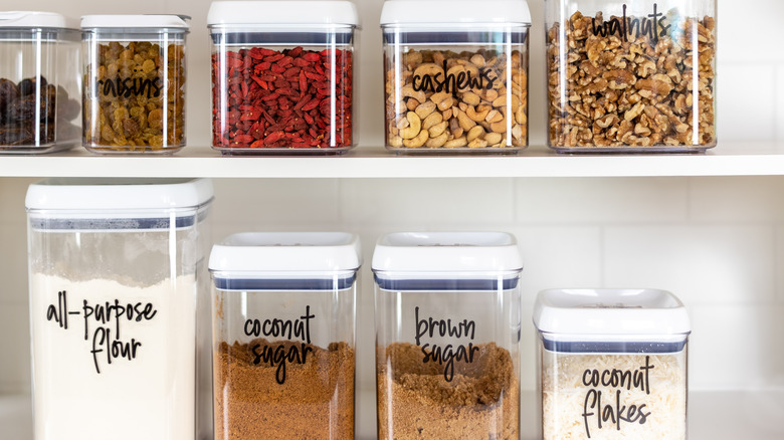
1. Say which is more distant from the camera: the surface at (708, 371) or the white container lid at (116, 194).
the surface at (708, 371)
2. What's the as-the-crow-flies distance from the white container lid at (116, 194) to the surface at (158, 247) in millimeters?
roughly 60 millimetres
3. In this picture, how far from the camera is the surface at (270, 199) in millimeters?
roughly 1349 millimetres
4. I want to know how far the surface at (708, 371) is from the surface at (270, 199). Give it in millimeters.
roughly 497 millimetres
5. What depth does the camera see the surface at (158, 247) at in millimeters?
roughly 1141 millimetres
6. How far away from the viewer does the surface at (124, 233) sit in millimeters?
roughly 1137 millimetres
